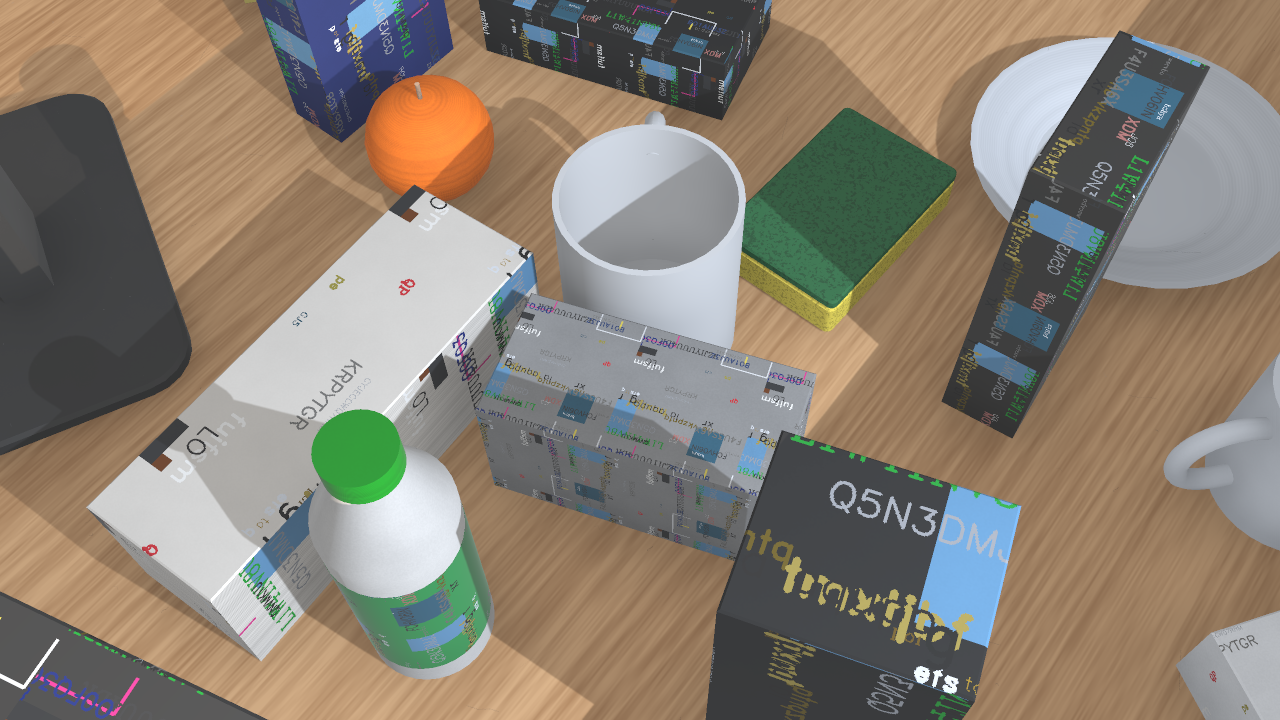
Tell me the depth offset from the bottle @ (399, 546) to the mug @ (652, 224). approx. 19.2 centimeters
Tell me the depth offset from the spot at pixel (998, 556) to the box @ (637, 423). approx. 16.4 centimeters
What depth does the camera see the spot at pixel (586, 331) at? approx. 55.5 centimeters
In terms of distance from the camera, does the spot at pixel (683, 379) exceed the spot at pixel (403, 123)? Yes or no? no
